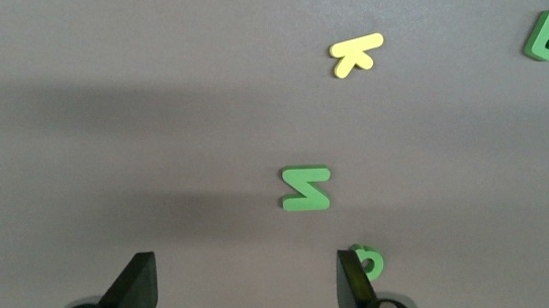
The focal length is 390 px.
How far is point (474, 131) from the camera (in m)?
0.268
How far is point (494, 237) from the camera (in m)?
0.284
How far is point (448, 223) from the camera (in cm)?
27.9
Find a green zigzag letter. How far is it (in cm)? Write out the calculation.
Position in the image: (300, 178)
Edges: (306, 166), (306, 210)
Span in pixels = 210 − 166 = 44 px
Actual span ≈ 3.1 cm
Depth = focal length × actual span ÷ span in pixels = 390 × 3.1 ÷ 44 = 27.5 cm
